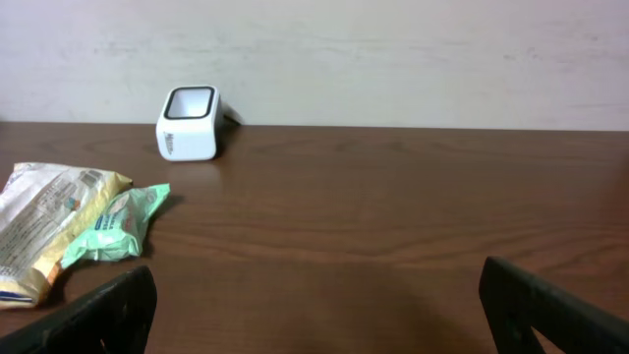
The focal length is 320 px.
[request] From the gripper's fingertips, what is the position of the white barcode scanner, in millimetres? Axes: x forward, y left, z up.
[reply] (384, 181, 121)
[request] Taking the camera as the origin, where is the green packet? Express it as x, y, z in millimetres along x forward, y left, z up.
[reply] (304, 193, -63)
